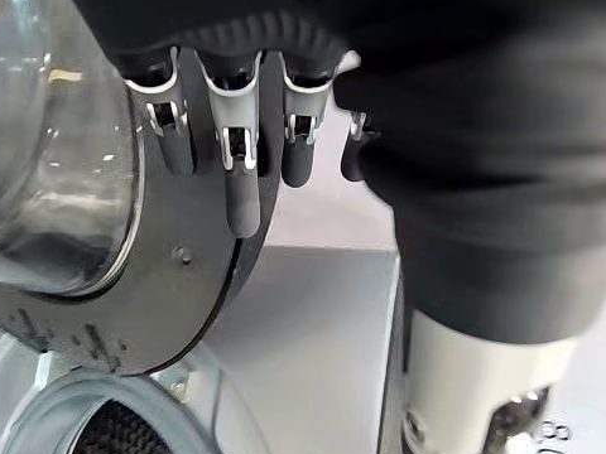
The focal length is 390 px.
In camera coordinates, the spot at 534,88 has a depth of 5cm.
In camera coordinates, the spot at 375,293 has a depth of 26cm.
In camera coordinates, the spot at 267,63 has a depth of 16cm.
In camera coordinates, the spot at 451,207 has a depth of 6cm.
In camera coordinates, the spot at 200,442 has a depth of 29cm.
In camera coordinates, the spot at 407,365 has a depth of 10cm.
